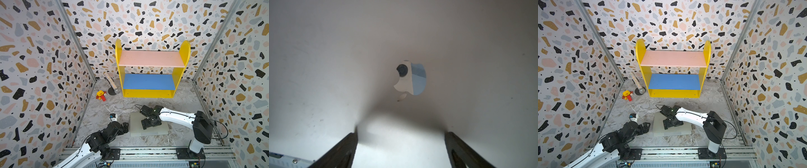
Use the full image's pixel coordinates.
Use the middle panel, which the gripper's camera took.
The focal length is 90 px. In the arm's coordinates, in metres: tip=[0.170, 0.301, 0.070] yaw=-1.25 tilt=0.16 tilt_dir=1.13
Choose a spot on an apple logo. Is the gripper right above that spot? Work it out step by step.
Apple logo: pixel (410, 78)
Where the gripper would land: (403, 129)
Gap right in the image ≈ 0.005 m
Gap up in the image ≈ 0.053 m
Image right, in the arm's axes = (cos(yaw), sin(yaw)) = (cos(-1.25), sin(-1.25)) = (0.315, -0.949)
Image up, in the arm's axes = (-sin(yaw), cos(yaw)) = (0.949, 0.315)
Move = gap right × image right + gap up × image up = 0.005 × (0.315, -0.949) + 0.053 × (0.949, 0.315) = (0.052, 0.012) m
Goal = tip + move = (0.170, 0.301) + (0.052, 0.012) = (0.222, 0.313) m
Length of the move = √(0.052² + 0.012²) = 0.053 m
Lined up (within 0.02 m)? 0.053 ≥ 0.02, so no
